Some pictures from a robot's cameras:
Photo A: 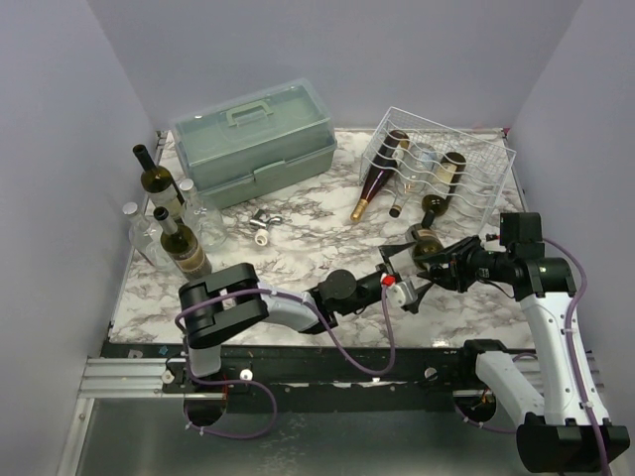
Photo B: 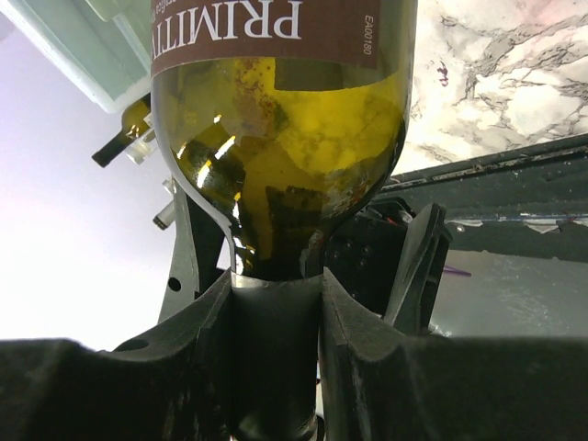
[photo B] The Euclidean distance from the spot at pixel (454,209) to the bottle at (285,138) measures forty-four centimetres.
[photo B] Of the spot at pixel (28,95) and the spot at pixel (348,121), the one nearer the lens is the spot at pixel (348,121).
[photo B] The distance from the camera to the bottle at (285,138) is eight centimetres.
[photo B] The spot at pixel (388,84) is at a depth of nine centimetres.
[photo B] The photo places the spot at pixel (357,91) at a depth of eight centimetres.
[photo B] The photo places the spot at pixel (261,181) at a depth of nine centimetres.
